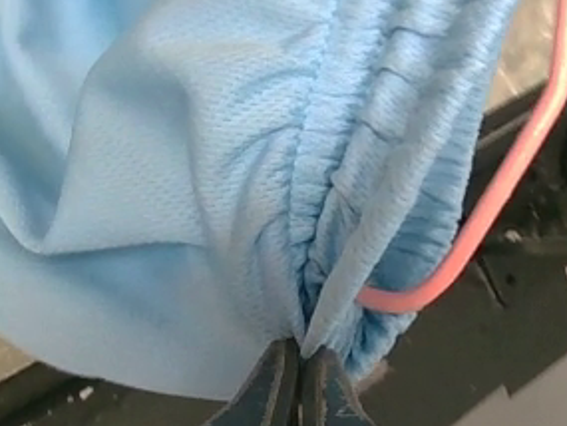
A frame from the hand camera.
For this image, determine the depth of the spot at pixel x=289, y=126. 14.6 cm
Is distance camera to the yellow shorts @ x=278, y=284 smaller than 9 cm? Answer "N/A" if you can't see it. N/A
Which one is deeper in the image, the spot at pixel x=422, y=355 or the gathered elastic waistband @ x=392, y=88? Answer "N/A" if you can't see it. the spot at pixel x=422, y=355
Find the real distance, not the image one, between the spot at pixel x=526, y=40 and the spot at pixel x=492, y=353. 17.2 cm
